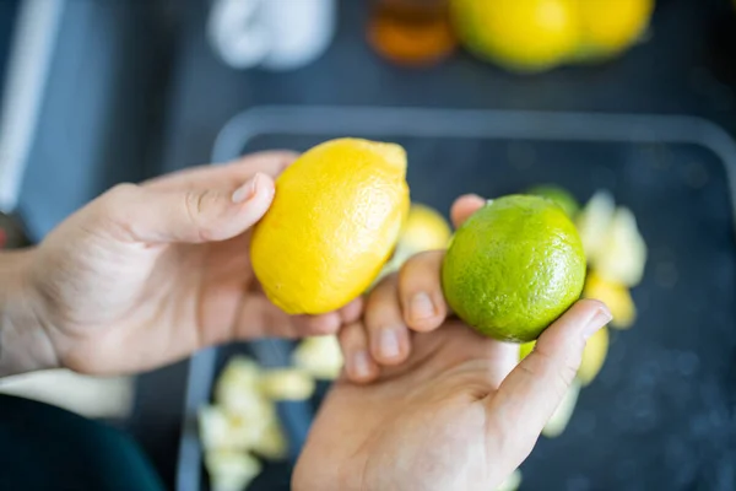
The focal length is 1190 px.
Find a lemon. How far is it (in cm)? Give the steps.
Position in the image: (330, 225)
Endpoints: (277, 306), (384, 143)
Size in pixels = √((384 − 277)² + (306 − 143)²) = 195 px
True size ≈ 8.0 cm
Distance from the camera = focal length × true size ÷ size in pixels = 1190 × 8.0 ÷ 195 = 48.8 cm
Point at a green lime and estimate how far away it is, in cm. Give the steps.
Position in the image: (514, 268)
Endpoints: (470, 324), (561, 209)
Size in pixels = √((561 − 470)² + (324 − 209)²) = 147 px
True size ≈ 5.8 cm
Distance from the camera = focal length × true size ÷ size in pixels = 1190 × 5.8 ÷ 147 = 47.0 cm
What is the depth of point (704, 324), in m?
0.71
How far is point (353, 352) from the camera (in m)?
0.54
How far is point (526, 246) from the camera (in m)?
0.47
